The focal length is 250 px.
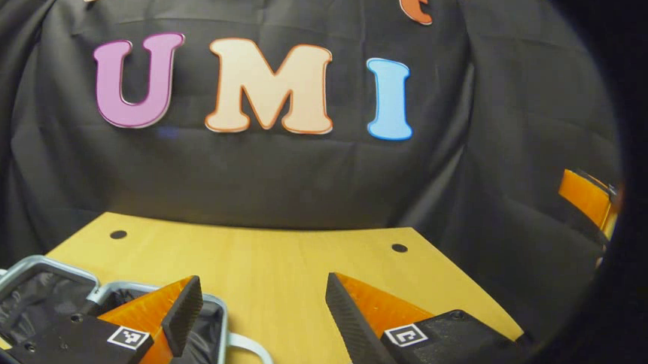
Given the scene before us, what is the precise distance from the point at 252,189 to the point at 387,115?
0.485 meters

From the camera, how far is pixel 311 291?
447 mm

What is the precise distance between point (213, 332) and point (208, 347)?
0.033 metres

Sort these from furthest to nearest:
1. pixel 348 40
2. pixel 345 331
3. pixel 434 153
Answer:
pixel 434 153
pixel 348 40
pixel 345 331

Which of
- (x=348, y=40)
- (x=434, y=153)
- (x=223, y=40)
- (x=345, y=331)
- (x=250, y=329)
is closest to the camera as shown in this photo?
(x=345, y=331)

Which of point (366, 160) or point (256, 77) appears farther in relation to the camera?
point (366, 160)

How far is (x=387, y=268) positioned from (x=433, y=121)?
0.554m

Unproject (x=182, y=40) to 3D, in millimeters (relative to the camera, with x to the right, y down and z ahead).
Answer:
(-344, -435, 450)

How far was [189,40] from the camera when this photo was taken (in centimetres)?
46.6

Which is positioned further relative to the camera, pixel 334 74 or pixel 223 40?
pixel 334 74

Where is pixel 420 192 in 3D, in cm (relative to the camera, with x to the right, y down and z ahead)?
(35.2, 4.2, 82.5)

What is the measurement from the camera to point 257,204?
0.677 meters

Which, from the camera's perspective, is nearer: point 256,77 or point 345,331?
point 345,331

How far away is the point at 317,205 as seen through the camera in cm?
74.2

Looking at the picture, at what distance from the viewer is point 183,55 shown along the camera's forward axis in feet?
1.546

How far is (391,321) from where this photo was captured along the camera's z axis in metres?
0.088

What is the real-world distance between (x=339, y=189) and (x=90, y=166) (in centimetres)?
79.7

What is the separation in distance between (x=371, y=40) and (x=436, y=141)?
44.0 cm

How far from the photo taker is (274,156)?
0.641 m

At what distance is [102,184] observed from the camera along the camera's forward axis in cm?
50.5

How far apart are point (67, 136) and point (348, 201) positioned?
95.8cm

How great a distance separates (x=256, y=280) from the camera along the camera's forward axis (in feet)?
1.477

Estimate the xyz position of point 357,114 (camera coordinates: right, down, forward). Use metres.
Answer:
(0.107, -0.220, 0.681)
